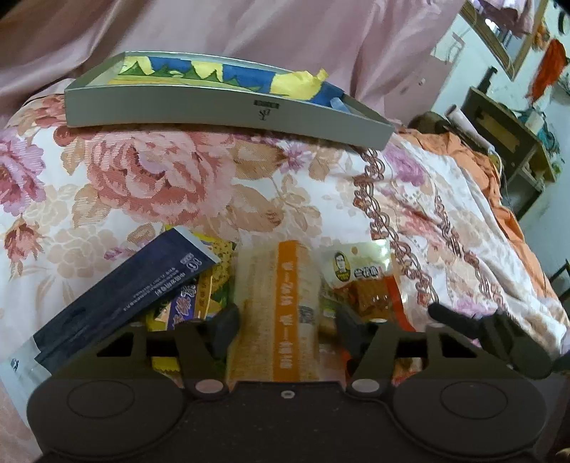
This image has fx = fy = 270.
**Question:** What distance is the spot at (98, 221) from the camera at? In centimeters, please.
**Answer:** 19.1 cm or so.

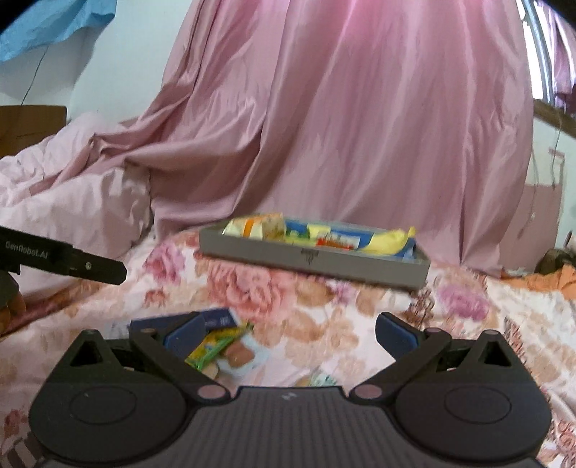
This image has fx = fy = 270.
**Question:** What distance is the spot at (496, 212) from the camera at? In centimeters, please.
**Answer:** 54.3 cm or so.

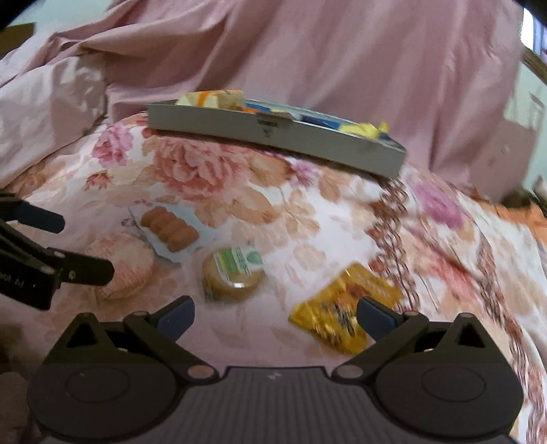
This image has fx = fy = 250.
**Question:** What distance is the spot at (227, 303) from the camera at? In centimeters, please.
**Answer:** 19.5 cm or so.

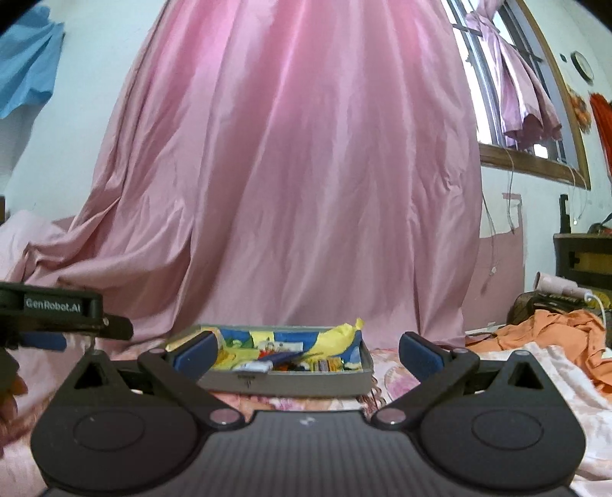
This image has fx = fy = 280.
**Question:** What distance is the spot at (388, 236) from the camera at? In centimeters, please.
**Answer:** 69.1 cm or so.

